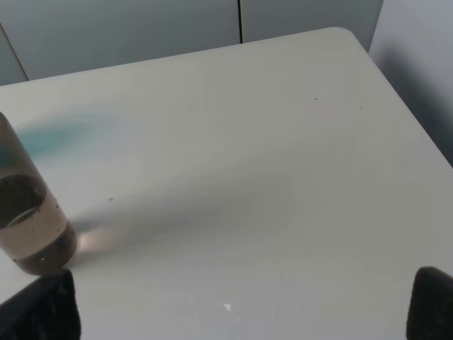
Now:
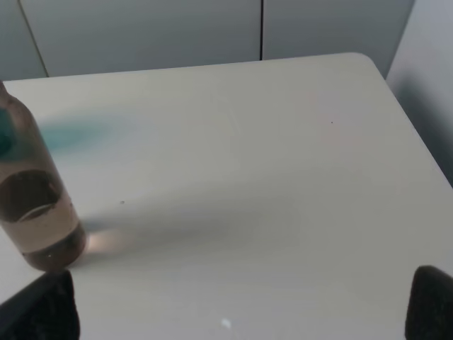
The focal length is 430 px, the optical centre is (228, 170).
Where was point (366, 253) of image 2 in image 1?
[358, 227]
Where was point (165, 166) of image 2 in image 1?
[151, 160]
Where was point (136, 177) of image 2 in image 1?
[124, 173]
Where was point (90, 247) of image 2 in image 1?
[81, 247]
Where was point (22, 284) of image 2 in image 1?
[17, 290]
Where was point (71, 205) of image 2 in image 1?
[57, 206]
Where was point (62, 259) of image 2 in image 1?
[56, 261]
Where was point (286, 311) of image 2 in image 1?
[282, 292]
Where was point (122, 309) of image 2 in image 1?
[119, 306]
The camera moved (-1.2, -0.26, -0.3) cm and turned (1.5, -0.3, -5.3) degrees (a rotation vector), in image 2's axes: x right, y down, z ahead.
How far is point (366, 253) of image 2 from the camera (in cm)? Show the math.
In image 1: (358, 227)
Lens distortion: small
Corrected for the turn = (358, 227) rotated by (-1.5, 0.3, 5.3) degrees = (355, 251)
Disparity in x = 355 - 366 = -11 px
Pixels from centre = 355 - 228 = 127 px
Depth = (focal length · move right - pixels from centre · move ahead) / disparity = (430 · (-1.2) - 127 · (-0.3)) / (-11) = (-516 - (-38.1)) / (-11) = -477.9 / (-11) = 43.4 cm
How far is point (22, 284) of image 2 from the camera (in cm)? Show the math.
In image 1: (17, 290)
Lens distortion: small
Corrected for the turn = (17, 290) rotated by (-1.5, 0.3, 5.3) degrees = (8, 282)
Disparity in x = 8 - 22 = -14 px
Pixels from centre = 8 - 228 = -220 px
Depth = (focal length · move right - pixels from centre · move ahead) / disparity = (430 · (-1.2) - (-220) · (-0.3)) / (-14) = (-516 - 66) / (-14) = -582 / (-14) = 41.6 cm
